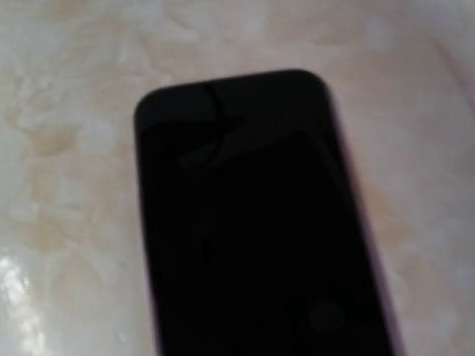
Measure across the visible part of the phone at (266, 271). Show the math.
Actual size ≈ 7.5 cm
Edges: (150, 287), (377, 256)
Size in pixels = √((377 - 150)² + (287 - 256)²) = 229 px
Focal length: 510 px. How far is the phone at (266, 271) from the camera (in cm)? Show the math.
Distance = focal length × actual size / size in pixels = 510 × 7.5 / 229 = 16.7 cm
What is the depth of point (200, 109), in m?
0.182
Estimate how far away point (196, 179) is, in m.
0.172
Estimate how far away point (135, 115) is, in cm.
18.1
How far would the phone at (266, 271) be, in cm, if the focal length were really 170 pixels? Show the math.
Distance = focal length × actual size / size in pixels = 170 × 7.5 / 229 = 5.6 cm
